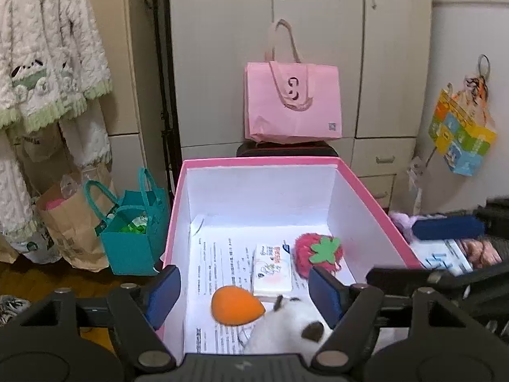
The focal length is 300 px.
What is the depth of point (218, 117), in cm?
106.1
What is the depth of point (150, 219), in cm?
95.5
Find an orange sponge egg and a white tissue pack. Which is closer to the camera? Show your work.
Orange sponge egg: pixel (234, 305), depth ≈ 27.6 cm
White tissue pack: pixel (272, 260), depth ≈ 34.4 cm
Depths: 27.6 < 34.4
Answer: orange sponge egg
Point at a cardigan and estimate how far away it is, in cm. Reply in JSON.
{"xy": [35, 60], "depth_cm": 61.7}
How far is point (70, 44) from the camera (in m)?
0.78
